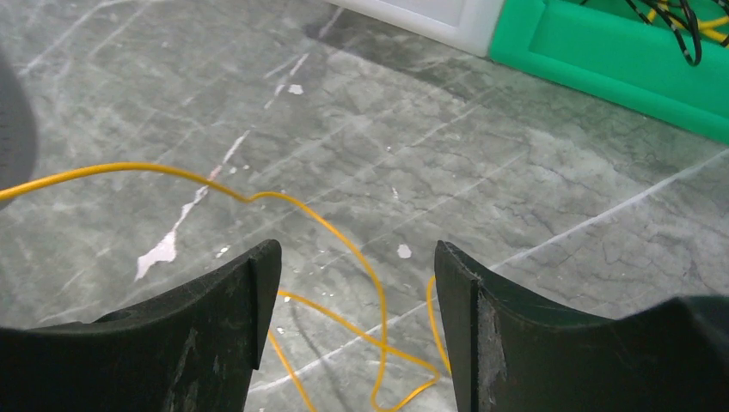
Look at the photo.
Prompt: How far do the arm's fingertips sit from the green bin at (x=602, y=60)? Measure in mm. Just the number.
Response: 120

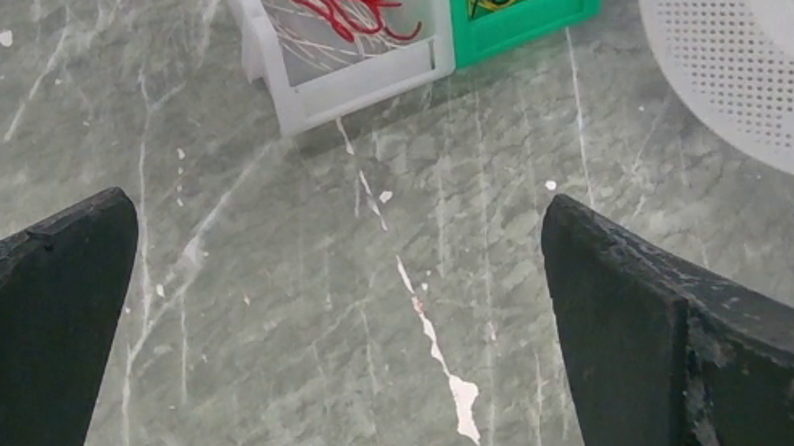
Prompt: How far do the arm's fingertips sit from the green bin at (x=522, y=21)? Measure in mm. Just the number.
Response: 341

